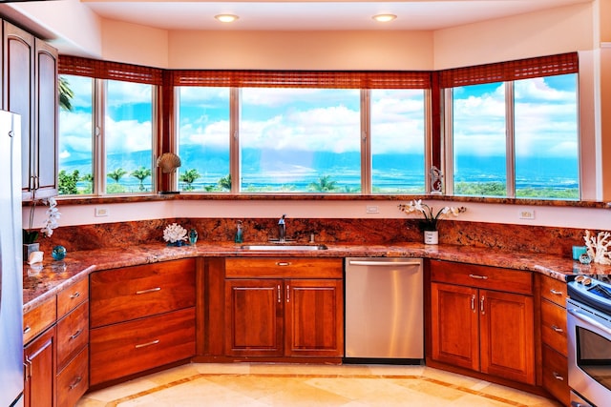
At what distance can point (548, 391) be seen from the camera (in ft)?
10.8

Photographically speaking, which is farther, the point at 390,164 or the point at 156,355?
the point at 390,164

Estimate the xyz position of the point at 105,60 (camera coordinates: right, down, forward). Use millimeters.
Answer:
(-1573, -1126, 4074)

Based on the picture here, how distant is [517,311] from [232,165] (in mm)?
2548

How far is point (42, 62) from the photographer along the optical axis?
3246 millimetres

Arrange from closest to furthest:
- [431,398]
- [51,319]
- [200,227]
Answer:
1. [51,319]
2. [431,398]
3. [200,227]

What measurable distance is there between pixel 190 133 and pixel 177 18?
98 cm

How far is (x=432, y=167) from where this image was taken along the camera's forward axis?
446 cm

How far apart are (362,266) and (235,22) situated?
7.11 feet

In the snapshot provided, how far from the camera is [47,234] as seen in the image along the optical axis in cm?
362

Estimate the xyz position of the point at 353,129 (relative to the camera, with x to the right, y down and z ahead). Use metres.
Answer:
(0.42, -0.66, 4.56)

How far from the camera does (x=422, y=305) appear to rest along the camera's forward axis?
12.9ft

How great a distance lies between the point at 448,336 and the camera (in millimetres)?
3816

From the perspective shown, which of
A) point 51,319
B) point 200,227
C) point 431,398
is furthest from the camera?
point 200,227

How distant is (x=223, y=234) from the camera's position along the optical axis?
4496 millimetres

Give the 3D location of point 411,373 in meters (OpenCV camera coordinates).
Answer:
(0.79, 1.26, 3.86)

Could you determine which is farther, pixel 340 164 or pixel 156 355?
pixel 340 164

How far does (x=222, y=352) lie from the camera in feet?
13.1

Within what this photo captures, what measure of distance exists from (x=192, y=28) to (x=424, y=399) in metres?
3.37

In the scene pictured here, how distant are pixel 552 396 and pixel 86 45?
157 inches

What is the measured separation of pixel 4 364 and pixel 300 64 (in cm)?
323

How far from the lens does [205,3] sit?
12.0 ft

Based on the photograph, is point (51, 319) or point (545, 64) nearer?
point (51, 319)
